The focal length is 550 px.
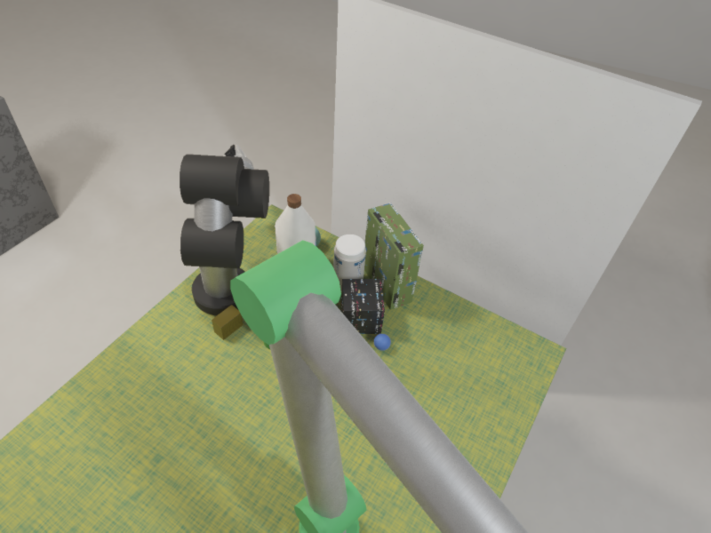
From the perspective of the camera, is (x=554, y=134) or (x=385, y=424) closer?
(x=385, y=424)

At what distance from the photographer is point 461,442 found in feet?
3.78

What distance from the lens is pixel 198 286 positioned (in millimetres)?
1348

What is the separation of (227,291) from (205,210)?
0.22m

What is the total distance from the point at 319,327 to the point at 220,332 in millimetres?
760

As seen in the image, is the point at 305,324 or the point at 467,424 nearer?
the point at 305,324

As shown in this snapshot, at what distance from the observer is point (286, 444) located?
1.13 metres

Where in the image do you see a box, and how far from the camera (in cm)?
(392, 254), 126.2 cm

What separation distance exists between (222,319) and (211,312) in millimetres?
70

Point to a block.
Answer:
[227, 322]

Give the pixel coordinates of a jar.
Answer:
[349,258]

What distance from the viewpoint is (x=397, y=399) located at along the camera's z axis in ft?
1.79

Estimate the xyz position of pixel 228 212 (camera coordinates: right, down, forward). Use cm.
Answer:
(-27.8, -11.8, 121.6)

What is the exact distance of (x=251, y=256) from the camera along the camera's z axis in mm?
1472

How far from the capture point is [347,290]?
129.2 centimetres

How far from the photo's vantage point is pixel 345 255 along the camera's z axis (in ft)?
4.26

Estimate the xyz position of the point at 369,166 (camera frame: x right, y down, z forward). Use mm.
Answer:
(45, -323, 1790)

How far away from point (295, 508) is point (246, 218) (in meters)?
1.82

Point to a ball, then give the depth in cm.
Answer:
[382,342], 126.7 cm

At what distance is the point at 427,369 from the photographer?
126.7 cm

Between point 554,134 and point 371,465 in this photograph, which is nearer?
point 371,465
